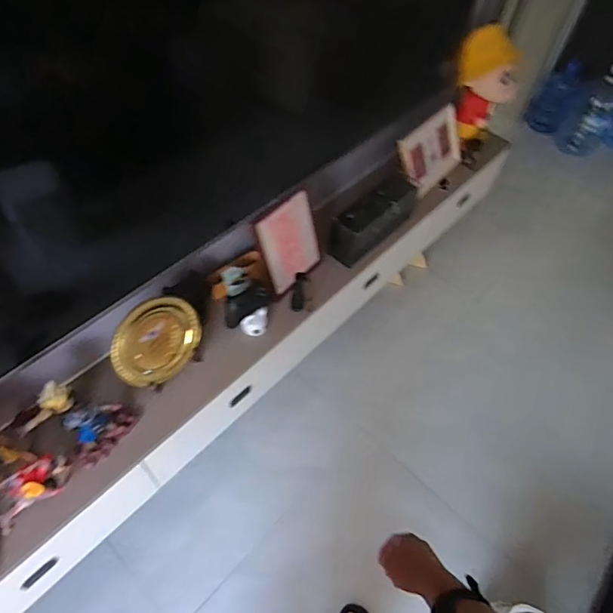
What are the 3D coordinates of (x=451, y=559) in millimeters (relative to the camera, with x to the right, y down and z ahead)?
(453, 794, 1453)

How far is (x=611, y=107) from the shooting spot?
235.5cm

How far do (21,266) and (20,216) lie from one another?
0.713 ft

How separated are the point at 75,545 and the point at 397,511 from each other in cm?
99.2

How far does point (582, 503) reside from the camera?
1408mm

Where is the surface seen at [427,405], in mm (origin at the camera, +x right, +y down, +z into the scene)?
(441, 362, 1688)

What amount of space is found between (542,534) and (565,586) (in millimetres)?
148

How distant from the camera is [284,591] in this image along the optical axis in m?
1.350

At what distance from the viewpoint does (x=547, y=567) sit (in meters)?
1.395

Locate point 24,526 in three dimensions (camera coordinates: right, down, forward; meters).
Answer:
(-0.598, 0.467, 0.984)

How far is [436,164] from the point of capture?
1.672 m

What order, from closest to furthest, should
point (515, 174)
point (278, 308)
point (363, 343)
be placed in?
point (278, 308) → point (363, 343) → point (515, 174)

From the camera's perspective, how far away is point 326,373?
5.639 ft

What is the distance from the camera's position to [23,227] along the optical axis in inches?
78.80

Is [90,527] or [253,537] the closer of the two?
[90,527]

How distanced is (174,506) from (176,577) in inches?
7.95

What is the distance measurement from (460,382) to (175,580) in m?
1.138

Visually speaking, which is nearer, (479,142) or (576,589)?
(576,589)

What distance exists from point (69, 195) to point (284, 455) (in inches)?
57.15

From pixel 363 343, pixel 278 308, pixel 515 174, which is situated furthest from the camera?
pixel 515 174

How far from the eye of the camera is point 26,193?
1.935 meters

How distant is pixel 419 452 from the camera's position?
5.368 feet

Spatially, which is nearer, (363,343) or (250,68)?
(363,343)
